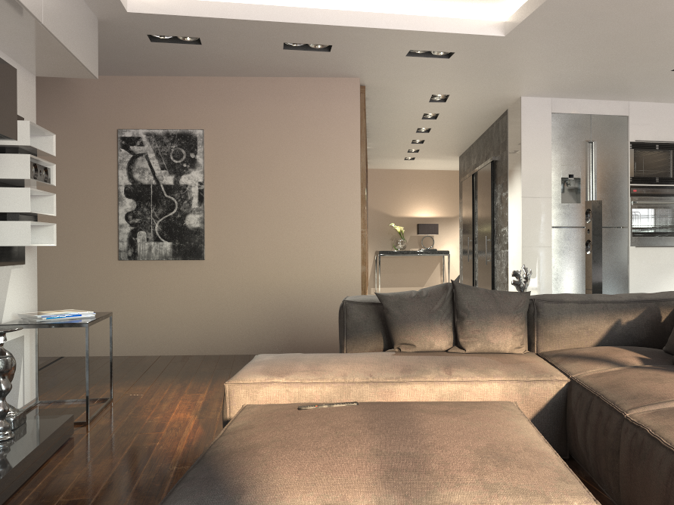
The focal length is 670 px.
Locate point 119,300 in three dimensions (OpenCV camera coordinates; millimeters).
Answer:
(-1924, 428, 6170)

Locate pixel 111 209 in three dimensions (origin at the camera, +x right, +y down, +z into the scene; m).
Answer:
(-1.99, -0.39, 6.17)

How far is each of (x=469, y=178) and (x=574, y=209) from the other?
3283 mm

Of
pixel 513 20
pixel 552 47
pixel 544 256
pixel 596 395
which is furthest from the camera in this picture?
pixel 544 256

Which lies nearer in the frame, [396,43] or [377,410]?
[377,410]

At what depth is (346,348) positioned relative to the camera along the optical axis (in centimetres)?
373

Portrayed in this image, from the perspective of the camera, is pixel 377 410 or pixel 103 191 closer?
pixel 377 410

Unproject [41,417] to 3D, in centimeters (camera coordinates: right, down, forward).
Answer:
(-149, 84, 357)

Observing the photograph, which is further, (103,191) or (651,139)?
(651,139)

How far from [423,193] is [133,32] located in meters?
9.06

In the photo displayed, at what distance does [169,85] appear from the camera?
6.12m

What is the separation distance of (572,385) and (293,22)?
120 inches

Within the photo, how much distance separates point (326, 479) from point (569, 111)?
19.6ft

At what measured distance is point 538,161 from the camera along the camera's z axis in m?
6.67

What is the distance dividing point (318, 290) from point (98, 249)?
78.0 inches

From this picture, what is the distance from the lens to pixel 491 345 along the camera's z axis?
11.1 ft

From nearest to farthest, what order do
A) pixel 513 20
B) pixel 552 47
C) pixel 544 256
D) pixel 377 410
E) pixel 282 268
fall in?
pixel 377 410 → pixel 513 20 → pixel 552 47 → pixel 282 268 → pixel 544 256

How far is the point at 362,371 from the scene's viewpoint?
3.06m

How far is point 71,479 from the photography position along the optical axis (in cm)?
294

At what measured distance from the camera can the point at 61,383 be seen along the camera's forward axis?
499 centimetres

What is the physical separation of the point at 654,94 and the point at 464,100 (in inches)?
76.0

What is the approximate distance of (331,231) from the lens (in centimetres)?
606

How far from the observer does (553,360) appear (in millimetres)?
3326
